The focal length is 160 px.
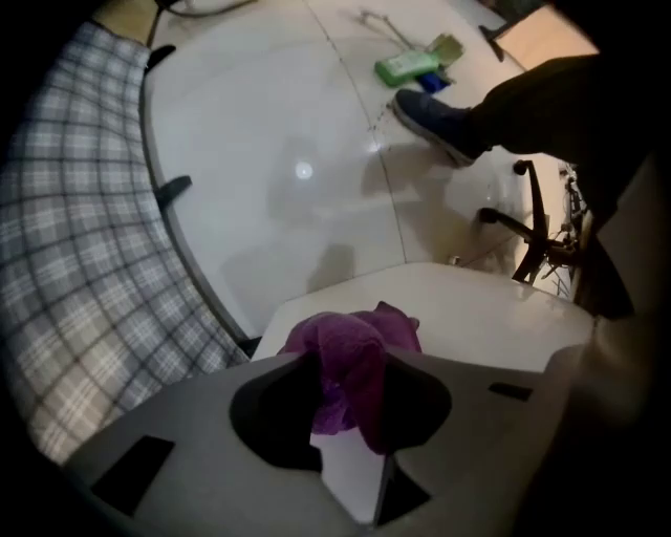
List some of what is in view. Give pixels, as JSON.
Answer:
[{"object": "bunched purple cloth", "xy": [351, 335]}]

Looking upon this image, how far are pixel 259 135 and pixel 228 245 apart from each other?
287 millimetres

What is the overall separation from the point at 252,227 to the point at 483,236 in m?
0.75

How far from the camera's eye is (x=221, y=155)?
0.949ft

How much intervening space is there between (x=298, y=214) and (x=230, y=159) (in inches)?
8.82

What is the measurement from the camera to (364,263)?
1.412ft

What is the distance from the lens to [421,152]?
0.35 metres

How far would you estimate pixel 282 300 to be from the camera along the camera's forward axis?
434 mm

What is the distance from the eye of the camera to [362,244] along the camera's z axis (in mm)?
412

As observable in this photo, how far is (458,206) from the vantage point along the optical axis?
40.5 cm

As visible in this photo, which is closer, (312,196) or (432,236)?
(312,196)

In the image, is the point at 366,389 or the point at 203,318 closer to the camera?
the point at 366,389

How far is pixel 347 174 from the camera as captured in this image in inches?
13.81

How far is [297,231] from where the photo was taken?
380 millimetres

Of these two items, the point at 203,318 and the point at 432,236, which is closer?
the point at 203,318

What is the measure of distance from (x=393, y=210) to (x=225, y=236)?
0.44m

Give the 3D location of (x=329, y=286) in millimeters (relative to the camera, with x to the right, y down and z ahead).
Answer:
(-22, 54, 434)

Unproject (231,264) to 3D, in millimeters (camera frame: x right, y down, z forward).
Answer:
(-288, -7, 381)
